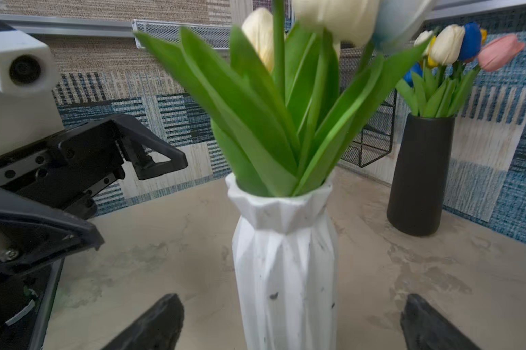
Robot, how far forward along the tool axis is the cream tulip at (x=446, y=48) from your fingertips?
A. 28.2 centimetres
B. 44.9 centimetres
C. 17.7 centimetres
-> A
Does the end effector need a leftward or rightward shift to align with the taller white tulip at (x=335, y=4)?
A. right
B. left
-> A
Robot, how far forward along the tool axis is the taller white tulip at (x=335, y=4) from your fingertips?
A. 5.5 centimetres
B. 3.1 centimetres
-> B
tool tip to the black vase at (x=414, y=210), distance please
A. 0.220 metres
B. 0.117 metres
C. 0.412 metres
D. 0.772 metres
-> C
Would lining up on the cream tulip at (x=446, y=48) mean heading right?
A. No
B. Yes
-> B
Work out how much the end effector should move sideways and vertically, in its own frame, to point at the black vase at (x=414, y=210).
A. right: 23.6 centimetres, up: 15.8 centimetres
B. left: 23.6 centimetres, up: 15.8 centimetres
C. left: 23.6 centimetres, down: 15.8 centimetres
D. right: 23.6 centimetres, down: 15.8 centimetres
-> D
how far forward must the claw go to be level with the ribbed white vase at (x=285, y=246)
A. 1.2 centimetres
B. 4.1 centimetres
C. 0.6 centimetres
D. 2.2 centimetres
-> B
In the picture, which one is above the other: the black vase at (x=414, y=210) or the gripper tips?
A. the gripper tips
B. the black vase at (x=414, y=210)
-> B
